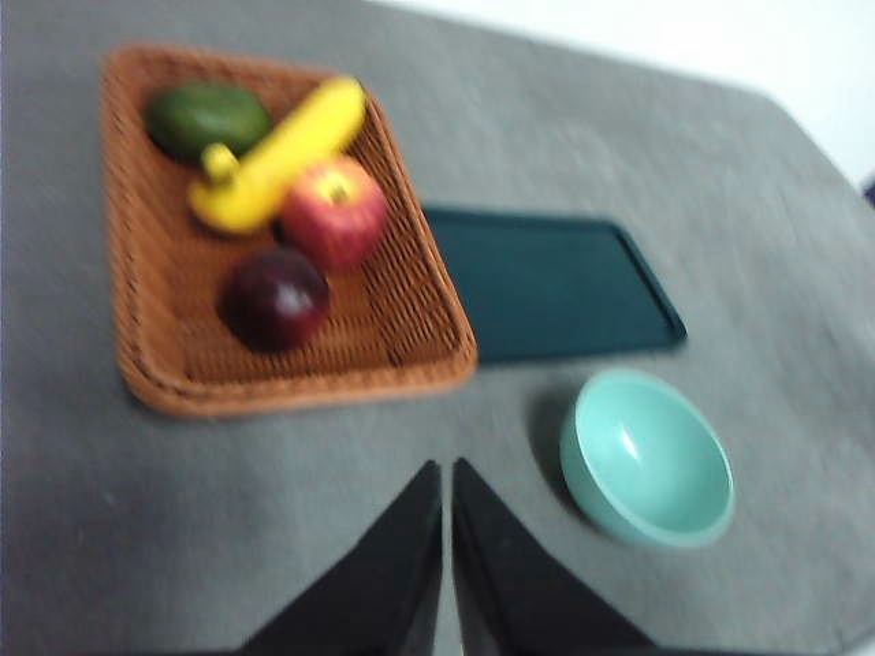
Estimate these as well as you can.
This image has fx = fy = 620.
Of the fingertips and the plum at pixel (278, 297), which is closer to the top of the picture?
the plum at pixel (278, 297)
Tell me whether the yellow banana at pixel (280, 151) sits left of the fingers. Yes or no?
yes
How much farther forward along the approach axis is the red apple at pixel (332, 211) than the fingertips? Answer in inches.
about 11.3 inches
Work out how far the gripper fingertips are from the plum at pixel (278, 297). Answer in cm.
about 24.7 centimeters
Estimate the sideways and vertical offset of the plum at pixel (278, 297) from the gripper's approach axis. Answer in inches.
3.8 inches left, then 1.3 inches down
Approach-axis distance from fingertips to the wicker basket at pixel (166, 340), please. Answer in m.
about 0.209 meters
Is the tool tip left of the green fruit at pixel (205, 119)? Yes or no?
no
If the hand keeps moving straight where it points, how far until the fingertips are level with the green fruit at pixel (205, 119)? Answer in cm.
about 33.6 centimeters
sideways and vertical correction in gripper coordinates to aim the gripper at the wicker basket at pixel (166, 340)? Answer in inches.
6.0 inches left, then 2.1 inches down
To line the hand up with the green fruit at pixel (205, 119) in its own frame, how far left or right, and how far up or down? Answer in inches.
6.4 inches left, then 2.2 inches up
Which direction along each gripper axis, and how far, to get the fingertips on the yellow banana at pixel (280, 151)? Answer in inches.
4.5 inches left, then 1.4 inches up, then 13.2 inches forward
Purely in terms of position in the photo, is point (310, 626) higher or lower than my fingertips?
lower
